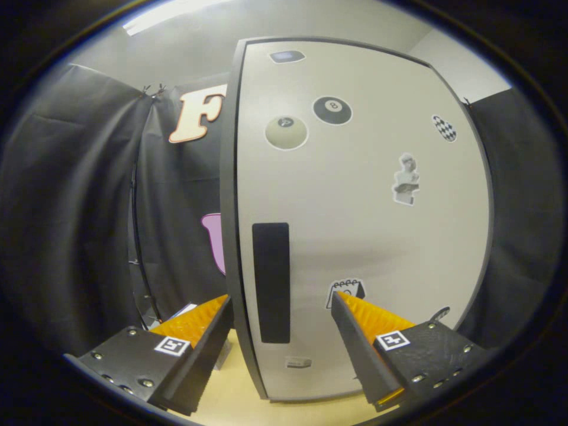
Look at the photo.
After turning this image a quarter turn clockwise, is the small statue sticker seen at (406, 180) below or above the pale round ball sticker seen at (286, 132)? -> below
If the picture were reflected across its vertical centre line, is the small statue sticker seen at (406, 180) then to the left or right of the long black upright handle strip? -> left
